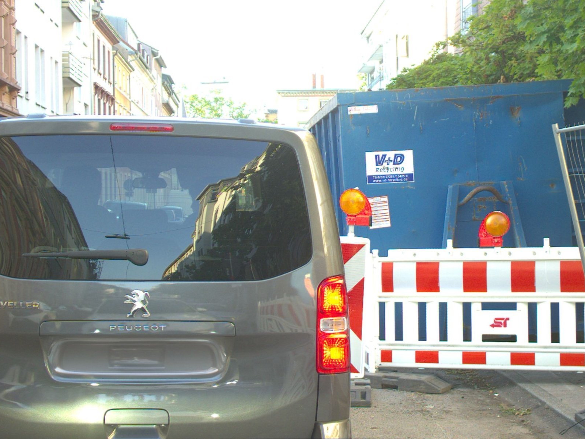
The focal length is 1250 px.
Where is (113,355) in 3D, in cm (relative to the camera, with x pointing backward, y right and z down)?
(-500, -71, 54)

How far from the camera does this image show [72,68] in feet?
162

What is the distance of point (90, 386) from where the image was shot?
5.00 meters

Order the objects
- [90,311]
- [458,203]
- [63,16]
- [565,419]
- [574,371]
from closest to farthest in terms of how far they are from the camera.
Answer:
[90,311]
[565,419]
[574,371]
[458,203]
[63,16]

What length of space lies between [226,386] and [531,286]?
5.39 m

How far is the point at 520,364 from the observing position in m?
10.0

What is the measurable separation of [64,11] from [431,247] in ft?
126

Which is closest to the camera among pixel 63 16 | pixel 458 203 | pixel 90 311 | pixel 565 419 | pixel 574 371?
pixel 90 311

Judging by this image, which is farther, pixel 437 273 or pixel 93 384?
pixel 437 273

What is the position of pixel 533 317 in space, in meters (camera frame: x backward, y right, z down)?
(-11.80, 2.28, 0.92)

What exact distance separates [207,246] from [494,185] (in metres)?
6.92

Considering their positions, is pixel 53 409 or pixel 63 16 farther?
pixel 63 16

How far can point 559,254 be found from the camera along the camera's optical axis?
467 inches

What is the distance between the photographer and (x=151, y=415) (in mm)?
5033

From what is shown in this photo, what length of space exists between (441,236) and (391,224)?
1.59 ft

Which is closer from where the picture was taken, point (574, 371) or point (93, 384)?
point (93, 384)

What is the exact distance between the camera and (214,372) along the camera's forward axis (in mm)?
5050

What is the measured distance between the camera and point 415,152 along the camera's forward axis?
11.7 meters

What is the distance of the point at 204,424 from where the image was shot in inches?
198

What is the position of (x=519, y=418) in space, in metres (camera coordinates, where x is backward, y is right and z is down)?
(-9.26, 1.68, 1.46)

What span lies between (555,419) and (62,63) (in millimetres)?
40178

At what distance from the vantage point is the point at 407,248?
11.6 m

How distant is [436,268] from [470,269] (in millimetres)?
292
